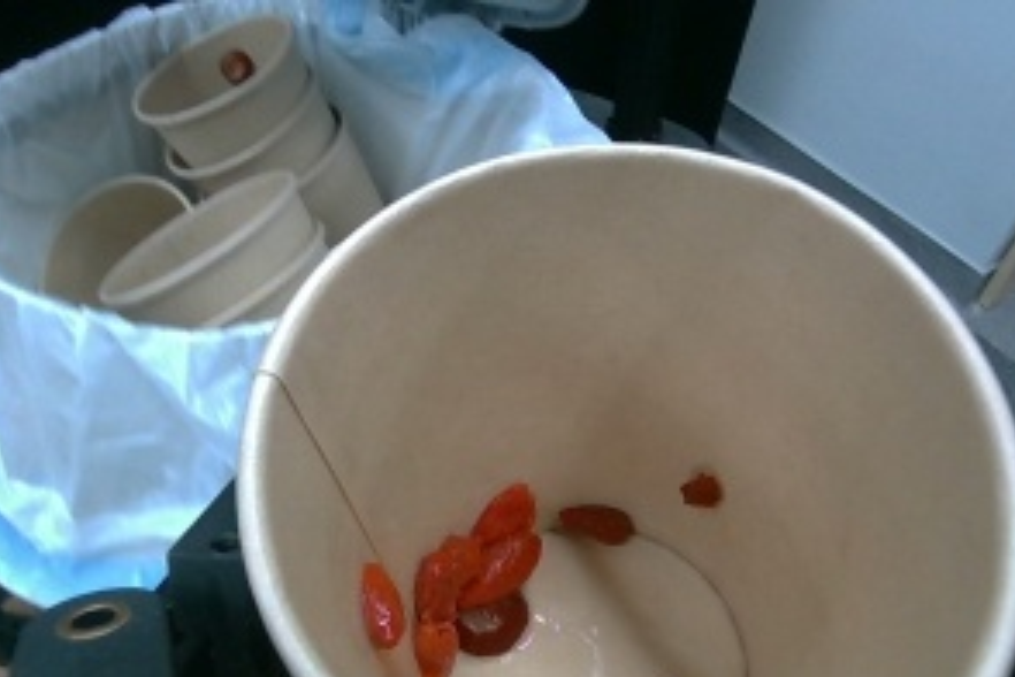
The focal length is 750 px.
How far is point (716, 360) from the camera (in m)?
0.11
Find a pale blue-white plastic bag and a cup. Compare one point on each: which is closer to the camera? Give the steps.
Pale blue-white plastic bag: at (53, 412), depth ≈ 20.9 cm
Cup: at (208, 112), depth ≈ 27.6 cm
Depths: 20.9 < 27.6
Answer: pale blue-white plastic bag
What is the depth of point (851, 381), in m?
0.09
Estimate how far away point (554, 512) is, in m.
0.16
